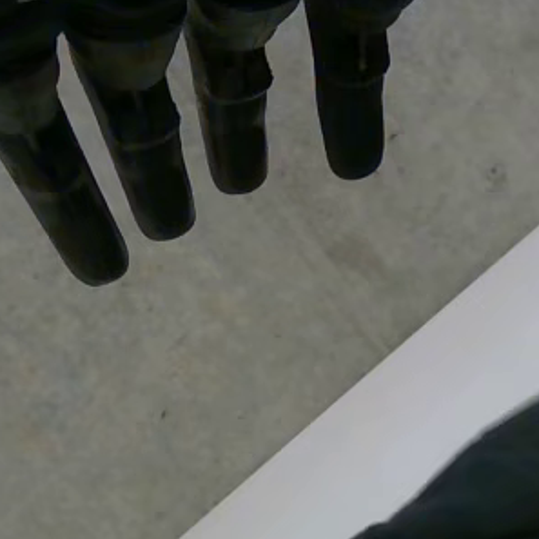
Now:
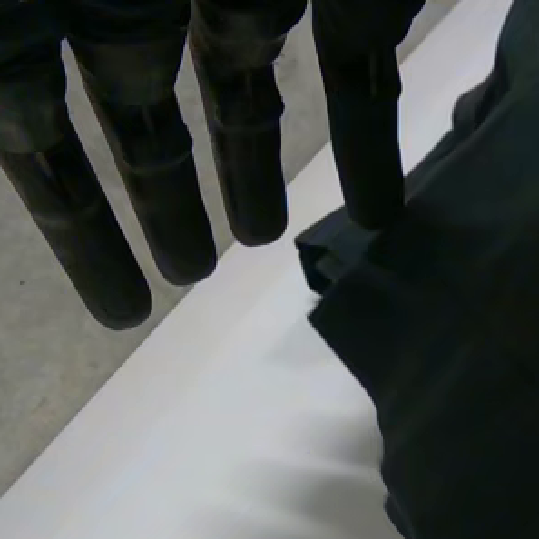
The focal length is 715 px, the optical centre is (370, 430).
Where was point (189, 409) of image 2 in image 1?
[381, 453]
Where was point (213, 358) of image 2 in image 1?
[403, 417]
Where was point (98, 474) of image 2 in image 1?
[311, 486]
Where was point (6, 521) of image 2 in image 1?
[243, 504]
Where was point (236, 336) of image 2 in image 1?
[422, 404]
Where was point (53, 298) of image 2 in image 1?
[296, 349]
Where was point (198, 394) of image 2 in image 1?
[389, 444]
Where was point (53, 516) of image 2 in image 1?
[277, 509]
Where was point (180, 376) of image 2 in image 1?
[377, 425]
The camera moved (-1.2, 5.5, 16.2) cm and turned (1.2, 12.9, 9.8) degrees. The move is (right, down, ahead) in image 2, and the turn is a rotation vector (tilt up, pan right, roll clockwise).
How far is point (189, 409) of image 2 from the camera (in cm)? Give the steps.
Match in image 1: (381, 453)
Lens distortion: small
Without the rotation = (381, 453) rotated by (-1.2, -12.9, -9.8) degrees = (224, 480)
Disparity in y = 480 - 409 = 71 px
Pixels from centre = 480 - 430 = 50 px
Depth = (focal length × move down - pixels from centre × move ahead) / disparity = (715 × 5.5 - 50 × 16.2) / 71 = (3932.5 - 810) / 71 = 3122.5 / 71 = 44.0 cm
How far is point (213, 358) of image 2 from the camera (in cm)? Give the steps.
Match in image 1: (403, 417)
Lens distortion: small
Without the rotation = (403, 417) rotated by (-1.2, -12.9, -9.8) degrees = (240, 440)
Disparity in y = 440 - 358 = 82 px
Pixels from centre = 440 - 430 = 10 px
Depth = (focal length × move down - pixels from centre × move ahead) / disparity = (715 × 5.5 - 10 × 16.2) / 82 = (3932.5 - 162) / 82 = 3770.5 / 82 = 46.0 cm
